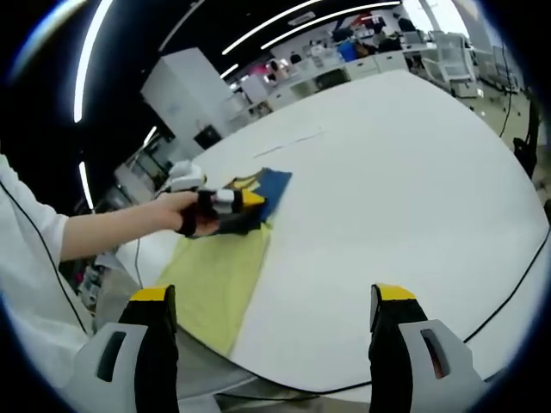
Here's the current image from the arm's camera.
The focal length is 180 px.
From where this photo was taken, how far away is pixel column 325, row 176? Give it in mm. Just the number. 347
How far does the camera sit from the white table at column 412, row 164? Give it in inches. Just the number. 9.3
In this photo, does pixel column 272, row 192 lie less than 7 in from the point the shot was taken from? no
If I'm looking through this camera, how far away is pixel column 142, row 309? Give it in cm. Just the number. 7.0
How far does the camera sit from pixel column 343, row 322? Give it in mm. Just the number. 158
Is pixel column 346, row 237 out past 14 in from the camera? no
